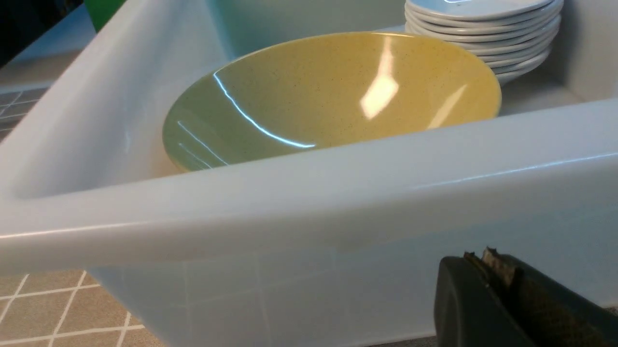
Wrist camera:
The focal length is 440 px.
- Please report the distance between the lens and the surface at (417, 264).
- 184 mm
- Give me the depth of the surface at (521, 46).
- 366 mm
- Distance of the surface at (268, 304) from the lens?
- 200 mm
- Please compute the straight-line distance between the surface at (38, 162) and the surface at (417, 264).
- 161 mm
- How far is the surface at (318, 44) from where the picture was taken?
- 379 mm
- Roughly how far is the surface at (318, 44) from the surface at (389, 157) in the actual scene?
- 268 mm
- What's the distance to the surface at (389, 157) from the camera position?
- 136 mm
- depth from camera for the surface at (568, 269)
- 195 mm
